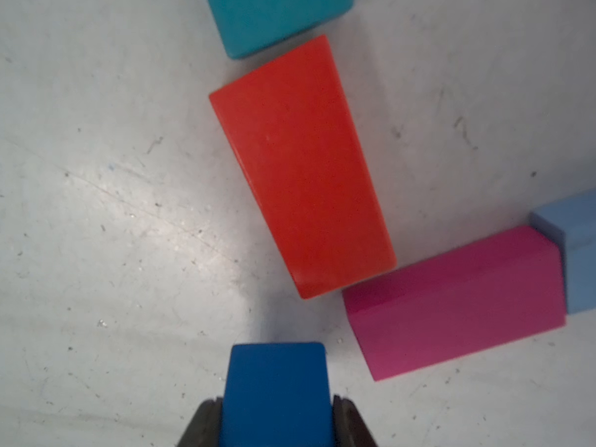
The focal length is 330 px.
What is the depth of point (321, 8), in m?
0.069
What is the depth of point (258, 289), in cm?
11.6
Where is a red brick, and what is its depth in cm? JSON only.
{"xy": [301, 165], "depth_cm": 8.1}
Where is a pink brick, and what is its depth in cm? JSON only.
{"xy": [457, 297], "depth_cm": 9.4}
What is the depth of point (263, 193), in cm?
8.4
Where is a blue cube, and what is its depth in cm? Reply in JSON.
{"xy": [276, 420], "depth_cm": 8.2}
